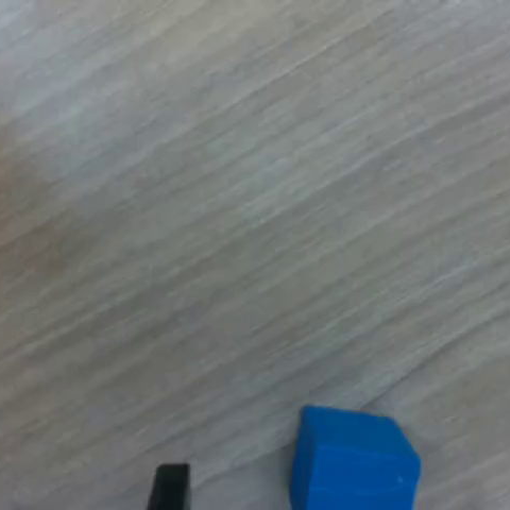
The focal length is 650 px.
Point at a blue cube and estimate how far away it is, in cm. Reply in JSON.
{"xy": [355, 462], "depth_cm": 15.6}
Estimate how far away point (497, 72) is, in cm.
16.4
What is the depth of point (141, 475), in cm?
17.8
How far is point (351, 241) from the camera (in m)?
0.170
